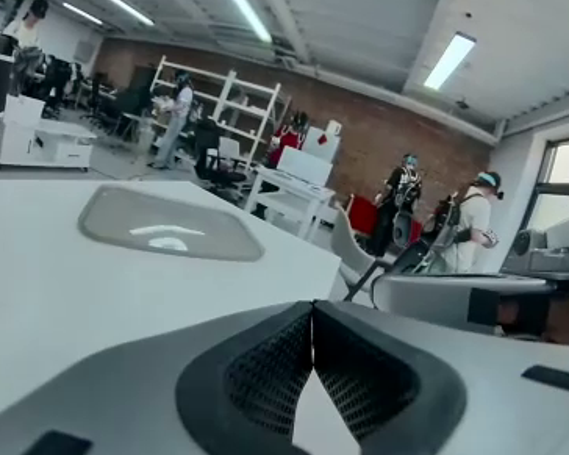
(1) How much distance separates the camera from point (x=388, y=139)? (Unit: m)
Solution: 3.67 m
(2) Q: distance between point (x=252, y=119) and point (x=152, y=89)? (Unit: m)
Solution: 2.69 m
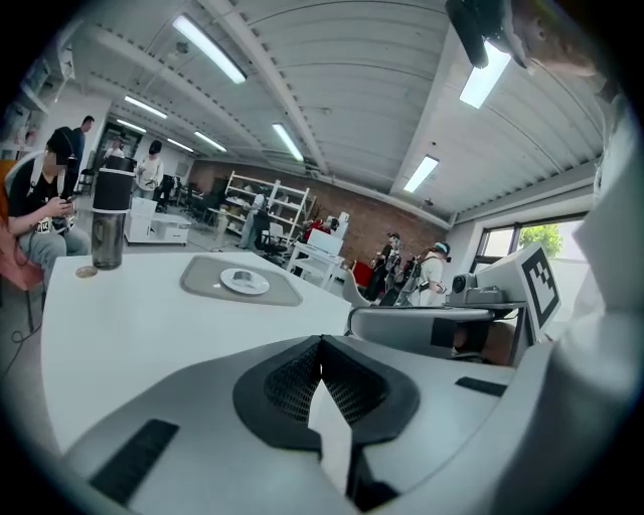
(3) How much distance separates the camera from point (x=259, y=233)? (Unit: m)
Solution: 2.87 m
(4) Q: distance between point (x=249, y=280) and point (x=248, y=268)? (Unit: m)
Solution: 0.14 m
